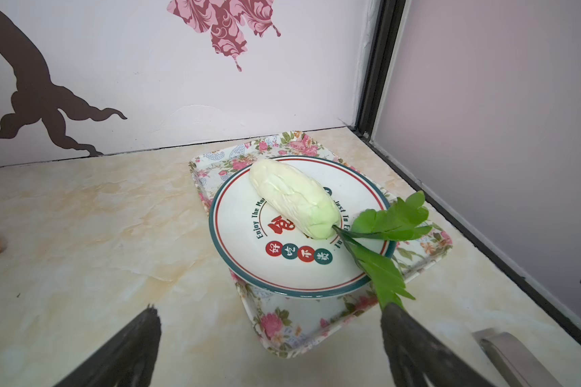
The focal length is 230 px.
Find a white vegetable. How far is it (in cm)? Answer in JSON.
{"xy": [291, 191], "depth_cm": 25.2}
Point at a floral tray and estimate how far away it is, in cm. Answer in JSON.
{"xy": [293, 323], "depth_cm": 18.8}
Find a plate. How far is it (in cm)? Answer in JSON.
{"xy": [295, 266], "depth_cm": 22.7}
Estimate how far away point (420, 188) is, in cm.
39.3
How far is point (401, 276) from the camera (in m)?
0.183
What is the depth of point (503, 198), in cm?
29.0
